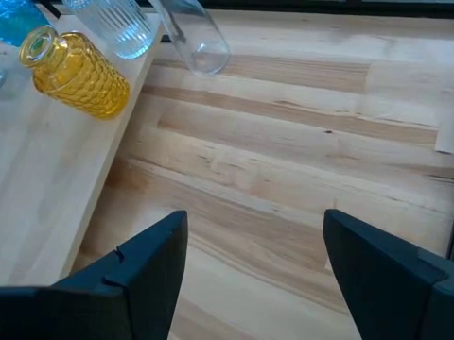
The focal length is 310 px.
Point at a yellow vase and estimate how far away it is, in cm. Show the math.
Location: (78, 79)
Opposite edges: (60, 100), (89, 42)
Span in pixels = sqrt((89 - 60)^2 + (100 - 42)^2) = 65 px
Real span ≈ 6.6 cm
Distance from the camera = focal length * real span / span in pixels = 310 * 6.6 / 65 = 31.5 cm
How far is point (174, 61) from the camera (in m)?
0.42
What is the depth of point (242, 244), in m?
0.32
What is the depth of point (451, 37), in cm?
30.6
